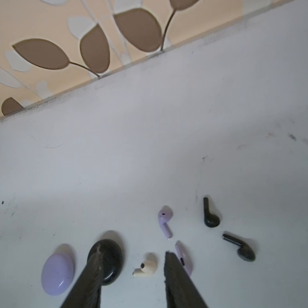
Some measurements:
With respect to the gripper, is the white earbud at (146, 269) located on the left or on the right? right
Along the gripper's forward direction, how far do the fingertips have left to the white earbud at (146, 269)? 7.4cm
